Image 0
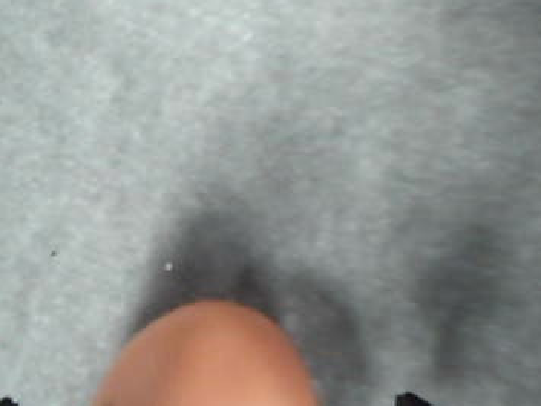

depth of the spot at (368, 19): 14.8 cm
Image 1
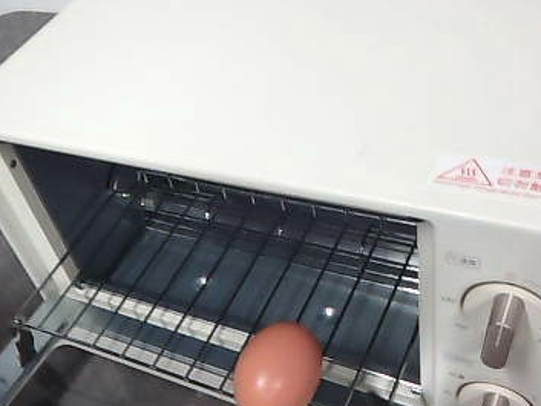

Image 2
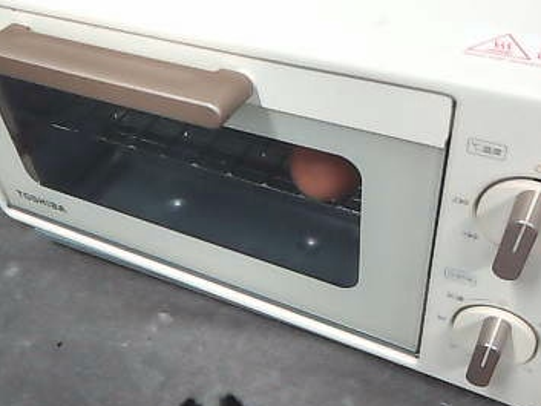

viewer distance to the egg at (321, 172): 33.4 cm
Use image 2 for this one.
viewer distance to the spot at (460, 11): 27.9 cm
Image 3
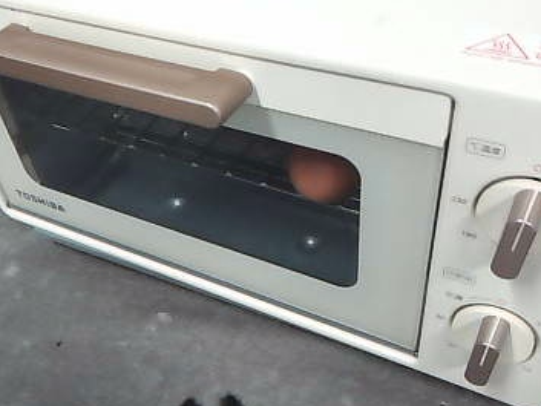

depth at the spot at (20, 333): 43.3 cm
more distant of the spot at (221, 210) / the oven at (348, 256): The spot at (221, 210)
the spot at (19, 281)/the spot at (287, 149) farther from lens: The spot at (19, 281)
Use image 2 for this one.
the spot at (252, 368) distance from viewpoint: 40.3 cm
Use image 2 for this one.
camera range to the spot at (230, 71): 29.0 cm
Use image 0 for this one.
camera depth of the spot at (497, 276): 14.1 cm
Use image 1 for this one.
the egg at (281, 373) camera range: 36.6 cm
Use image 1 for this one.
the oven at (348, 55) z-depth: 38.1 cm
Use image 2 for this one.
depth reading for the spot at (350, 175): 31.7 cm
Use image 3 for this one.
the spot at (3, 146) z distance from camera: 43.0 cm
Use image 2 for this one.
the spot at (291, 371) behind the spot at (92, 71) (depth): 10.2 cm
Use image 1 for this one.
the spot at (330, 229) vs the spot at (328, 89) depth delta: 15.4 cm
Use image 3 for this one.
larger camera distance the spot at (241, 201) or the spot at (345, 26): The spot at (241, 201)
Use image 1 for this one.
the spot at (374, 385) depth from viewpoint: 40.0 cm
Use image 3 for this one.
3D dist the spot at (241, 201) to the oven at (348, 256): 12.9 cm
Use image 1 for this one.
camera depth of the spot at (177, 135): 35.4 cm
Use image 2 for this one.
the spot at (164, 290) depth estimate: 45.2 cm
